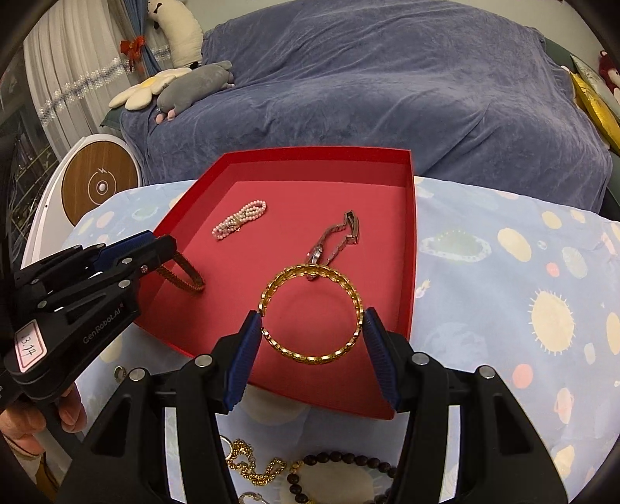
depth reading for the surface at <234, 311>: 19 cm
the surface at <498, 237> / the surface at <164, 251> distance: 30 cm
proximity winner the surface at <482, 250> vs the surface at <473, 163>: The surface at <482, 250>
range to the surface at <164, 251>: 15 cm
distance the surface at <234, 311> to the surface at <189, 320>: 5 cm
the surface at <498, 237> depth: 19 cm
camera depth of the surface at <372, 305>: 17 cm
